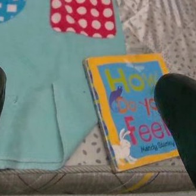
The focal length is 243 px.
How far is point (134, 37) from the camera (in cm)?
49.7
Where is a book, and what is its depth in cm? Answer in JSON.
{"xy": [134, 108], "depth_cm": 41.1}
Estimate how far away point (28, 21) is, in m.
0.438
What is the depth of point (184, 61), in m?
0.497
